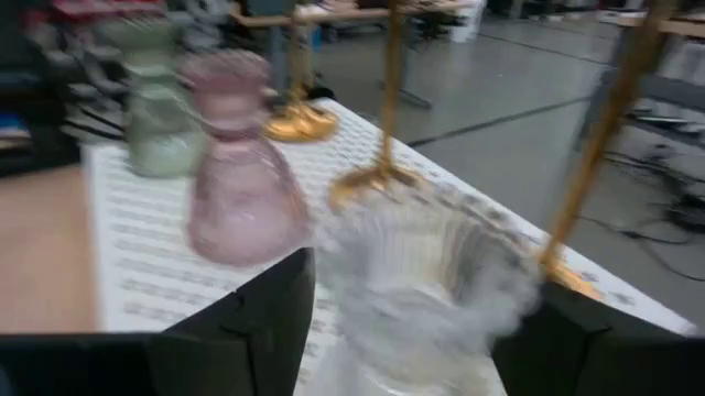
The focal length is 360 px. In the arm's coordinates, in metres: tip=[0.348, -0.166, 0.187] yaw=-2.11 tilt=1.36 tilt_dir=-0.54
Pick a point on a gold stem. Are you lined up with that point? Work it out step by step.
Gold stem: pixel (642, 51)
Going straight down, the gripper lands at: (380, 365)
Gap right in the image ≈ 0.066 m
Gap up in the image ≈ 0.018 m
Image right, in the arm's axes = (cos(yaw), sin(yaw)) = (cos(-2.11), sin(-2.11)) = (-0.513, -0.858)
Image up, in the arm's axes = (-sin(yaw), cos(yaw)) = (0.858, -0.513)
Move = gap right · image right + gap up · image up = 0.066 · (-0.513, -0.858) + 0.018 · (0.858, -0.513) = (-0.018, -0.066) m
Goal = tip + move = (0.348, -0.166) + (-0.018, -0.066) = (0.330, -0.232) m
Distance to move = √((-0.018)² + (-0.066)²) = 0.068 m
Lined up (within 0.02 m)? 0.068 ≥ 0.02, so no
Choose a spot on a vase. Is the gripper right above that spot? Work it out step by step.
Vase: pixel (248, 221)
Going straight down, the gripper lands at: (380, 365)
Gap right in the image ≈ -0.064 m
Gap up in the image ≈ 0.062 m
Image right, in the arm's axes = (cos(yaw), sin(yaw)) = (cos(-2.11), sin(-2.11)) = (-0.513, -0.858)
Image up, in the arm's axes = (-sin(yaw), cos(yaw)) = (0.858, -0.513)
Move = gap right · image right + gap up · image up = -0.064 · (-0.513, -0.858) + 0.062 · (0.858, -0.513) = (0.086, 0.023) m
Goal = tip + move = (0.348, -0.166) + (0.086, 0.023) = (0.434, -0.143) m
Distance to move = √(0.086² + 0.023²) = 0.089 m
Lined up (within 0.02 m)? 0.089 ≥ 0.02, so no
